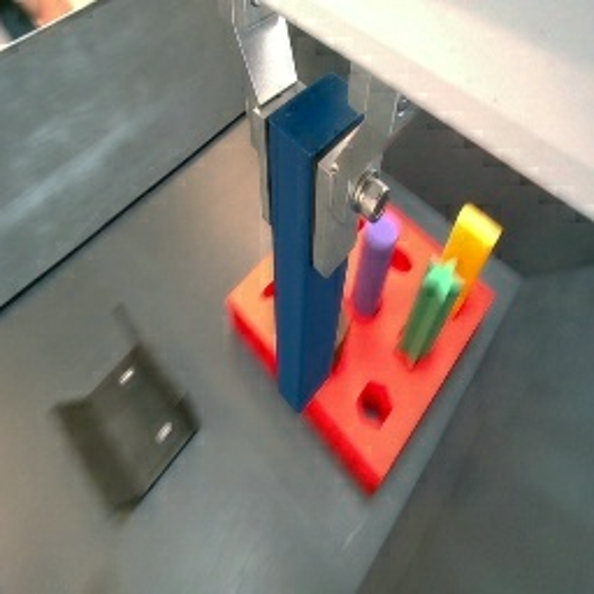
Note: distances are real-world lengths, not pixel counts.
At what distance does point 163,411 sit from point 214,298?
132 mm

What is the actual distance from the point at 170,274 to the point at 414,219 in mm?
368

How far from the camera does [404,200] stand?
1.873 ft

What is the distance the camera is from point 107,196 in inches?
21.49

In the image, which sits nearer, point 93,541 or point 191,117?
point 93,541

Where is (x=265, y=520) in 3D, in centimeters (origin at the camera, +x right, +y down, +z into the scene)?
(-2.6, 17.7, 38.0)

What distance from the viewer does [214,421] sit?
16.74 inches

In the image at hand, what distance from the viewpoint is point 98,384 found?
440mm

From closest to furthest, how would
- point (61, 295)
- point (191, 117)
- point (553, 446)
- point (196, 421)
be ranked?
point (553, 446) < point (196, 421) < point (61, 295) < point (191, 117)

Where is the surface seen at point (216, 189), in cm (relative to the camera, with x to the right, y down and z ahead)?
(-11.8, -13.0, 58.3)

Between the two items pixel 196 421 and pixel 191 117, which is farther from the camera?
pixel 191 117

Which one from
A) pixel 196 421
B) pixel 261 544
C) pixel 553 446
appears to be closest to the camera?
pixel 553 446

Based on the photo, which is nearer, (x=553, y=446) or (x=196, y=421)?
(x=553, y=446)

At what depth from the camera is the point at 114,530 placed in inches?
14.81

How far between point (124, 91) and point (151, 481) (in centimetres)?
43.6

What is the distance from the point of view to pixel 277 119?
0.12 meters

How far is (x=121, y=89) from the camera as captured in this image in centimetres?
55.5

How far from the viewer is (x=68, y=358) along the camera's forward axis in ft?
1.50

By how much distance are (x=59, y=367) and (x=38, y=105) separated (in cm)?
27.8

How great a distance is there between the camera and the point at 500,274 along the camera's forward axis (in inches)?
20.12

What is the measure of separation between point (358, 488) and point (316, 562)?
0.07 metres

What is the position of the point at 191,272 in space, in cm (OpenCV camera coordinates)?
(-14.0, -2.6, 51.4)

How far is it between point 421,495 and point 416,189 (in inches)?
13.64
